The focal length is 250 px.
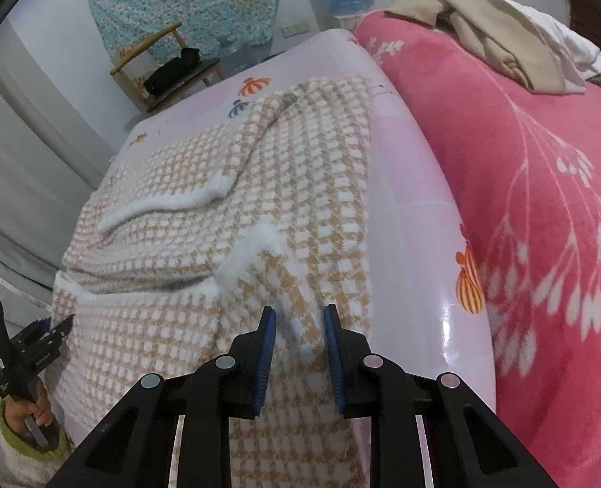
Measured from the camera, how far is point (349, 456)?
0.227 feet

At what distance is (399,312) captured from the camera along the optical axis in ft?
0.384

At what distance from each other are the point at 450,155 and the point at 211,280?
19.4 cm

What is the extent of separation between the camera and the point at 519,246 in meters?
0.106

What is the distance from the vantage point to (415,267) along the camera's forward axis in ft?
0.414

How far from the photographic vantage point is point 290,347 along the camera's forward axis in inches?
4.18

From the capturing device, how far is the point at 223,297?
144 millimetres

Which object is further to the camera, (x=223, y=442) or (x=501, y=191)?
(x=501, y=191)

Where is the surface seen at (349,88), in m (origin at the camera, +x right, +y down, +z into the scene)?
(0.039, -0.127, 0.173)

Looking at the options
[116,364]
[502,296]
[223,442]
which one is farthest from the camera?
[116,364]

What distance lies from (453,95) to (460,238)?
0.138 m

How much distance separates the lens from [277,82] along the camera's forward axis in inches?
13.00

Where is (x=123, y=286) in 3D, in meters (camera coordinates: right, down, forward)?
(-0.167, 0.038, 0.192)

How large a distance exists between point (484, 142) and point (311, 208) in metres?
0.140

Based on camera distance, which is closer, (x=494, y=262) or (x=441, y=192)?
(x=494, y=262)

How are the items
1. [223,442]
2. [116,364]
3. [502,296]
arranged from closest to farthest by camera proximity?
[223,442] < [502,296] < [116,364]

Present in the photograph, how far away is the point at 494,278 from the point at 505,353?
0.047 metres

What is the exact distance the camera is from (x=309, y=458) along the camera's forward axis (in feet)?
0.265

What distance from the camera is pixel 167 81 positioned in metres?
0.857

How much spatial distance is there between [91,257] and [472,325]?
36.8 cm

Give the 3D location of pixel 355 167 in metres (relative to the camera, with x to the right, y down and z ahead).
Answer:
(0.033, -0.047, 0.145)

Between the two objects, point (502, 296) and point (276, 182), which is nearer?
point (502, 296)

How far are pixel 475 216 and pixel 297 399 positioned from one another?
6.02 inches
